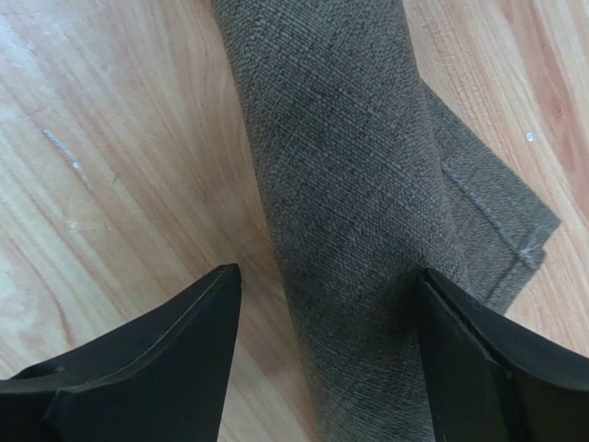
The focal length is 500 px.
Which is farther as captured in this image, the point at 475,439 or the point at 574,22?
the point at 574,22

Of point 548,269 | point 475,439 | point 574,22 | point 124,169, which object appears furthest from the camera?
point 548,269

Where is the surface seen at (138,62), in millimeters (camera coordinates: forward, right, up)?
(137, -41, 43)

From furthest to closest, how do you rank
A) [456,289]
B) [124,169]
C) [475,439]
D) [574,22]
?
1. [574,22]
2. [124,169]
3. [456,289]
4. [475,439]

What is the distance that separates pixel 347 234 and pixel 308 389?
0.185ft

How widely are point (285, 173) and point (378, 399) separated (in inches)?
2.81

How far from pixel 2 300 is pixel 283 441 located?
100 millimetres

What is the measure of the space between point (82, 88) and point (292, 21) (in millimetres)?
58

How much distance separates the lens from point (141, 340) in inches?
3.60

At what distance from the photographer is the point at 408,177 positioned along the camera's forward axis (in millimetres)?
136

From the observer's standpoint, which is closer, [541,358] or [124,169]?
[541,358]

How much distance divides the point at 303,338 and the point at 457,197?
7.4cm

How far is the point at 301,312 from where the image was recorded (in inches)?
5.66

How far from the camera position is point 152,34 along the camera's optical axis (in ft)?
0.446

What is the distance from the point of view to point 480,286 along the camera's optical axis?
18.4cm

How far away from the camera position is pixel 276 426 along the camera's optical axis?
174 millimetres

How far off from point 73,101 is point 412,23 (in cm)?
10.3

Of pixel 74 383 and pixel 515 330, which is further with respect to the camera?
pixel 515 330

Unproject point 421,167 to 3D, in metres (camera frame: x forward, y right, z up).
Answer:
(0.138, 0.036, 0.015)

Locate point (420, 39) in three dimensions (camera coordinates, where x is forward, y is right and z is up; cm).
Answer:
(15.8, 4.1, 5.8)

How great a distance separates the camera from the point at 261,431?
172 mm

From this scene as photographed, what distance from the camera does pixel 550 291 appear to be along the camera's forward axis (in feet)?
0.648

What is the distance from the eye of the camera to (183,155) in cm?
14.5
